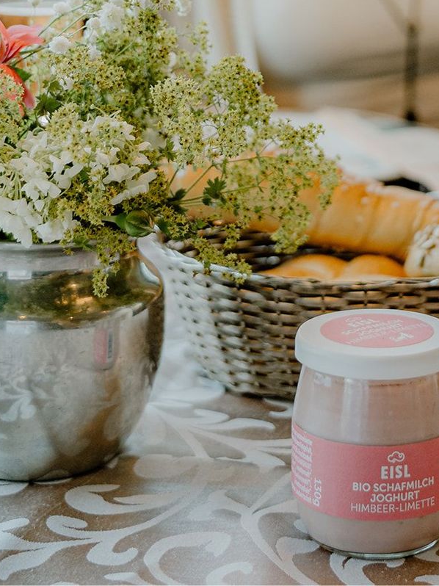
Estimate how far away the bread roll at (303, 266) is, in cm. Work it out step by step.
Edges: (261, 273), (340, 273)
Physical span ≈ 5.2 cm
Apparent span = 340 - 261 = 79 px
Focal length ≈ 960 px
Depth = focal length · physical span / apparent span = 960 · 5.2 / 79 = 63.2 cm
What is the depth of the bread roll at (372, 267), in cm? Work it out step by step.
Edges: (339, 275), (405, 273)
Physical span ≈ 4.3 cm
Apparent span = √((405 - 339)² + (275 - 273)²) = 66 px
Depth = focal length · physical span / apparent span = 960 · 4.3 / 66 = 62.5 cm
